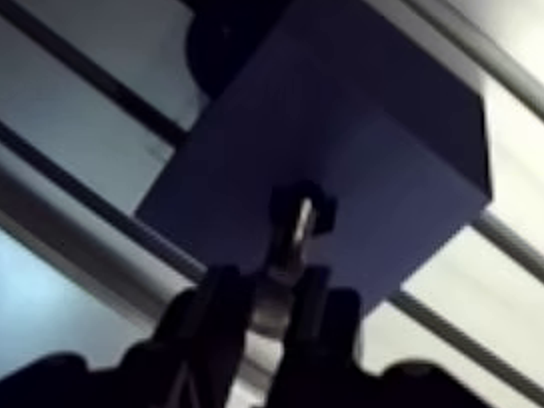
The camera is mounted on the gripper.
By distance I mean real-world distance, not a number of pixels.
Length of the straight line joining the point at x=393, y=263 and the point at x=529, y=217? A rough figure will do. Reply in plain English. Around 0.09 metres, point to point.
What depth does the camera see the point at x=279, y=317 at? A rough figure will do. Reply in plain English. The point at x=279, y=317 sits about 0.18 metres away.
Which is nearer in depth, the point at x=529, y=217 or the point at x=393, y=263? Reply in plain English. The point at x=393, y=263, by the look of it.
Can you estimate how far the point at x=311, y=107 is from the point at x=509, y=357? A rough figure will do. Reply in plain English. About 0.17 metres.
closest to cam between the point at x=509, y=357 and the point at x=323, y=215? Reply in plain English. Closer: the point at x=323, y=215
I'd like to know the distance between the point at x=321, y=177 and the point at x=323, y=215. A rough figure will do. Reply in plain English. They're about 0.01 metres apart.
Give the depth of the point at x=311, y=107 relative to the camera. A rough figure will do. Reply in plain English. It's about 0.20 metres away.
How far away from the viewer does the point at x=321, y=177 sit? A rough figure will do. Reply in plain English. Estimated at 0.21 metres.
